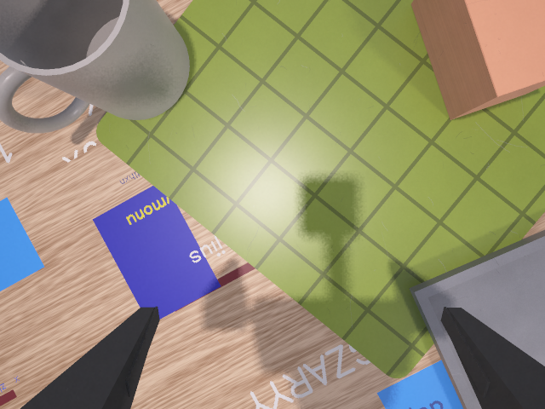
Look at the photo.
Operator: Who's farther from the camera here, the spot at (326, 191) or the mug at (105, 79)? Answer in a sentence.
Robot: Between the mug at (105, 79) and the spot at (326, 191), the one that lies farther from the camera is the spot at (326, 191).
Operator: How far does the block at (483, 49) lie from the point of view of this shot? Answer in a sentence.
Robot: The camera sees the block at (483, 49) at a depth of 228 millimeters.
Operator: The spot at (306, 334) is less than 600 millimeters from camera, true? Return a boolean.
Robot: true
